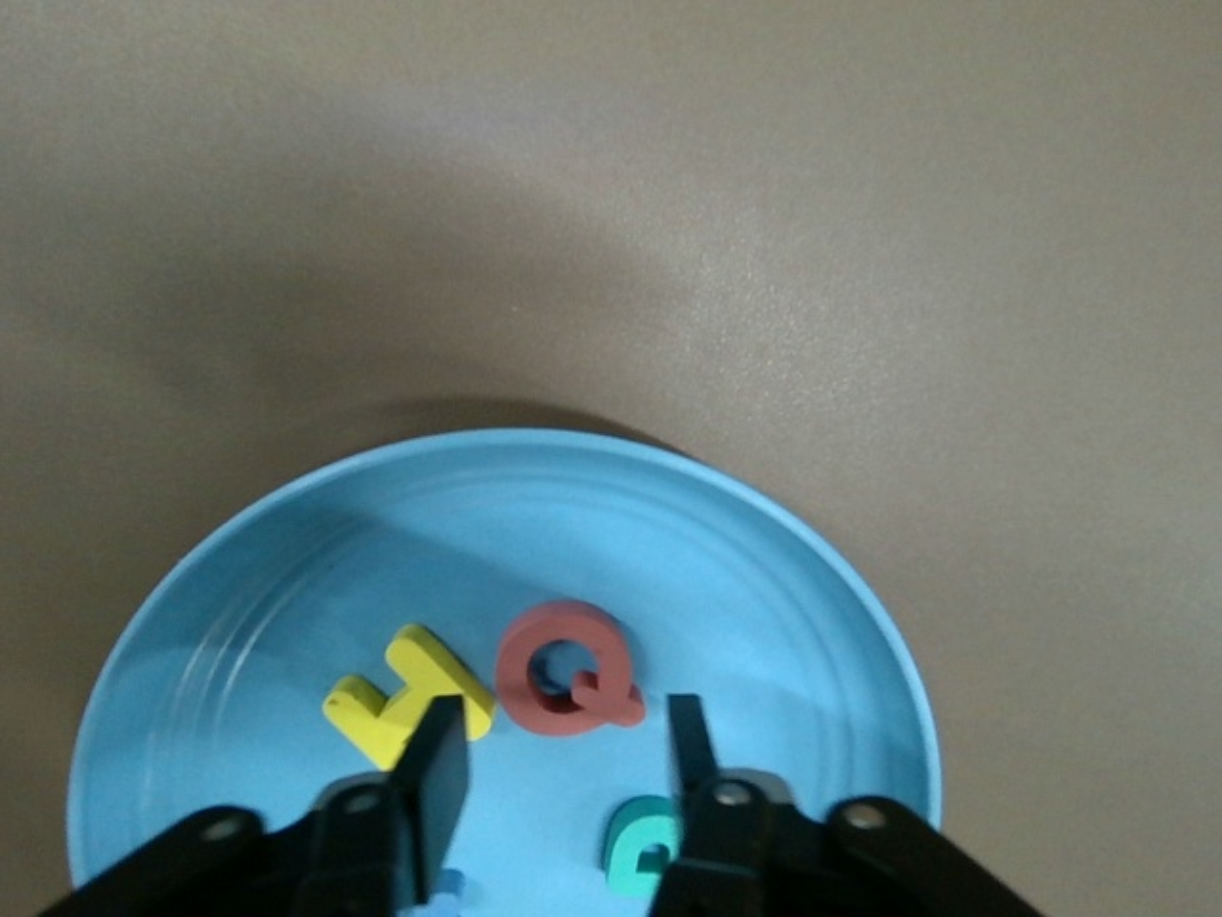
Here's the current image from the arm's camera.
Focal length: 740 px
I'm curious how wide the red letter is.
about 3.2 centimeters

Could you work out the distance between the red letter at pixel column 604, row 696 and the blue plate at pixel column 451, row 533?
about 5.2 centimeters

